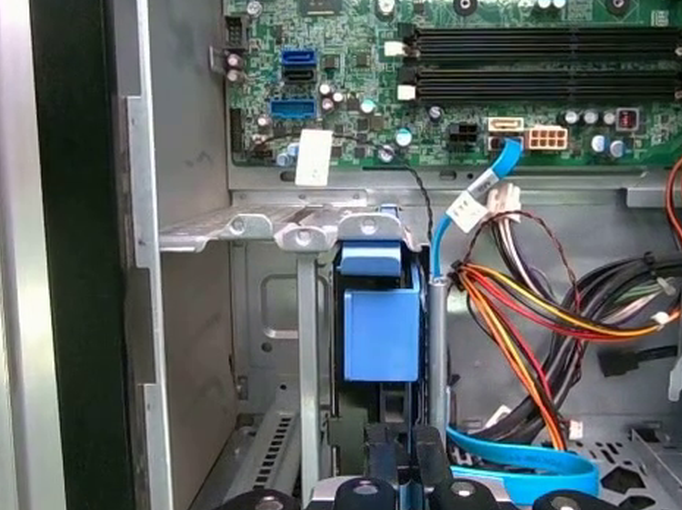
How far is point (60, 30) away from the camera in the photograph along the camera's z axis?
0.469 feet

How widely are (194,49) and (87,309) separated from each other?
150mm

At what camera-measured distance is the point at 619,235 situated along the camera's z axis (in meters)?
0.30

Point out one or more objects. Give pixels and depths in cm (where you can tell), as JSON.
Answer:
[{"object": "blue ribbon cable", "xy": [512, 479]}, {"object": "disk", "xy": [383, 323], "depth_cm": 16.5}]

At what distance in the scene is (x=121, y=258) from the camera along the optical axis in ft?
0.50

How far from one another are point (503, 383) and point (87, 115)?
0.860 ft

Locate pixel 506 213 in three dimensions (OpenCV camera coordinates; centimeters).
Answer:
(8.2, -2.1, 28.3)

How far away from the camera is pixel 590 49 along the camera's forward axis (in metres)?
0.28

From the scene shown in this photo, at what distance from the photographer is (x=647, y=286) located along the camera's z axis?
11.26 inches

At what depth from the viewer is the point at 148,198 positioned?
0.509 feet

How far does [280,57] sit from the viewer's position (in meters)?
0.29

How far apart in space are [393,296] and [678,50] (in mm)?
217

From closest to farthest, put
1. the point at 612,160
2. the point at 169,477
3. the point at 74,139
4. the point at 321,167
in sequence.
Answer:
the point at 74,139
the point at 169,477
the point at 321,167
the point at 612,160

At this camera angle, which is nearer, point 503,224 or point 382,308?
point 382,308

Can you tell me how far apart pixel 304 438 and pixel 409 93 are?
166mm

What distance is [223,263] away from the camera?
31.2 centimetres

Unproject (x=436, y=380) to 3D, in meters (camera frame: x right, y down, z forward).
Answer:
(0.029, 0.038, 0.178)

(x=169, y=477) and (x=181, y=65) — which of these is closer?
(x=169, y=477)
